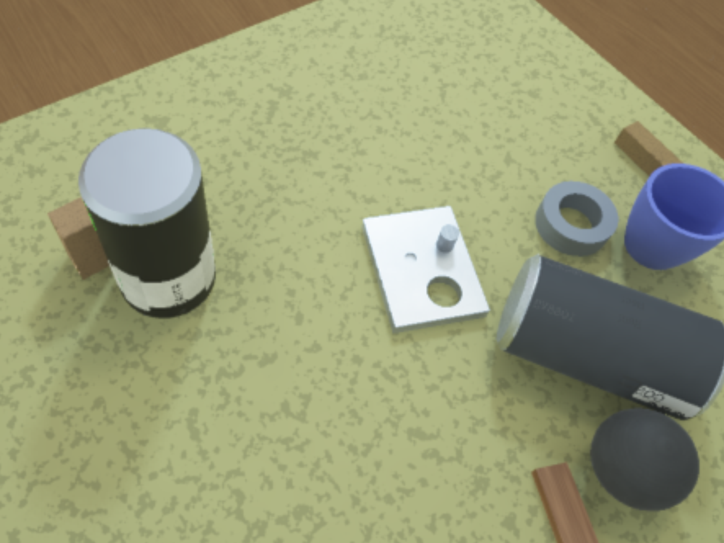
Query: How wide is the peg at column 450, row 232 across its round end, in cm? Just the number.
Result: 1.3
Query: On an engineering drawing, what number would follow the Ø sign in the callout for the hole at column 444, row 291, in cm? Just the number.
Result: 2.5
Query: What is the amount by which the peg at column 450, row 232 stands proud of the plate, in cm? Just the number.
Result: 1.7
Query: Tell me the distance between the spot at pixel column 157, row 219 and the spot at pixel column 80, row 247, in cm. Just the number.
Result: 10.9
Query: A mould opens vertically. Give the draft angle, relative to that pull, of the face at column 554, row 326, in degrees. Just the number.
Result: 47
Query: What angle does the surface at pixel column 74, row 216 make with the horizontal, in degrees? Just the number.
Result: 0
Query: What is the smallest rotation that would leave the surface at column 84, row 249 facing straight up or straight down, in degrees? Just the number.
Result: 90
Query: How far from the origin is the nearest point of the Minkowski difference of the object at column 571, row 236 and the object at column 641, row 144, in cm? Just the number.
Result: 6.0
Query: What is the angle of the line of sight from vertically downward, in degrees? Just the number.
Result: 30
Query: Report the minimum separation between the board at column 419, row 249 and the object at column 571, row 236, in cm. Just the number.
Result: 6.3
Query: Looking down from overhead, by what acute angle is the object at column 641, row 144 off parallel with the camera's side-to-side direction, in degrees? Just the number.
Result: 57
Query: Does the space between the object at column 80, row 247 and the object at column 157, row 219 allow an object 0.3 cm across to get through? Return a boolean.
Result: True
